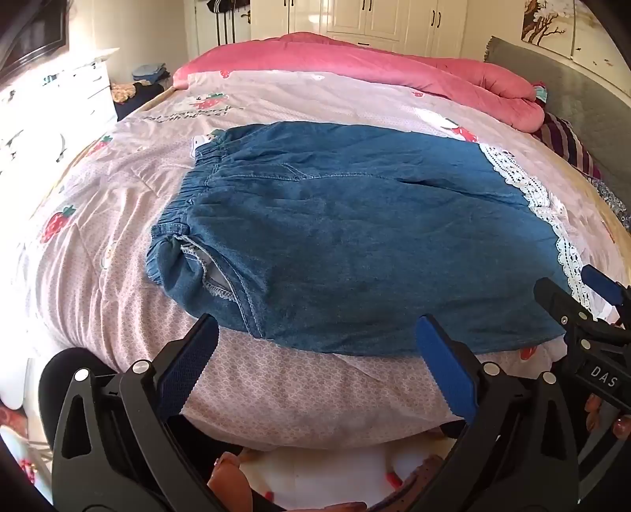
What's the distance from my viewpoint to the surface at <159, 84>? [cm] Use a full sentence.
The camera sees the surface at <159, 84> at a depth of 118.1 cm.

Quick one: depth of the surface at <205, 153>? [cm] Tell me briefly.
The depth at the surface at <205, 153> is 27.0 cm.

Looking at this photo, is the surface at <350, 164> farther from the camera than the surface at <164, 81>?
no

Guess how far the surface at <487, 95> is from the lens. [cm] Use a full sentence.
The surface at <487, 95> has a depth from the camera of 61.4 cm.

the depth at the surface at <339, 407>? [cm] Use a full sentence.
The camera is separated from the surface at <339, 407> by 14.4 cm.

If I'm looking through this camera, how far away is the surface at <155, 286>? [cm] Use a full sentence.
The distance from the camera to the surface at <155, 286> is 16.9 cm.

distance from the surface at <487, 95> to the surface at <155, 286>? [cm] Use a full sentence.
The distance from the surface at <487, 95> to the surface at <155, 286> is 111.4 cm.

